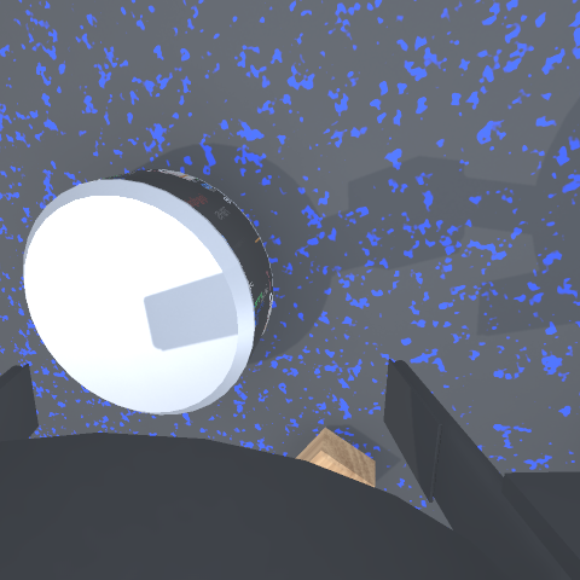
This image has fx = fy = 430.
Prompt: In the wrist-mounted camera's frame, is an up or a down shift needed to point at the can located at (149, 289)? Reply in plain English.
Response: Up, in the camera frame.

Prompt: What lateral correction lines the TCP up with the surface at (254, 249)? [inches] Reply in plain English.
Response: 0.5 inches to the right or so.

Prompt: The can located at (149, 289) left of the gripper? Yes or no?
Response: yes

